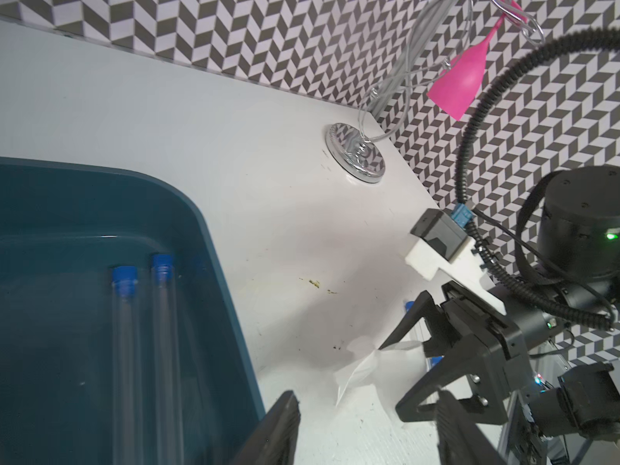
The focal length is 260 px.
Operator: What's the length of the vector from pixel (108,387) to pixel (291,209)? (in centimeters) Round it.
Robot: 26 centimeters
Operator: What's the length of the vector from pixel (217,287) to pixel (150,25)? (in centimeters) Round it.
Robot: 40 centimeters
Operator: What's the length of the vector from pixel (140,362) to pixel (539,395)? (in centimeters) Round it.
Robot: 58 centimeters
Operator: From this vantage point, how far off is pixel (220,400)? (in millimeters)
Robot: 219 millimeters
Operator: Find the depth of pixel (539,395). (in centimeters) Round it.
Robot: 38 centimeters
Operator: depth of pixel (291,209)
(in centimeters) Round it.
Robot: 40 centimeters
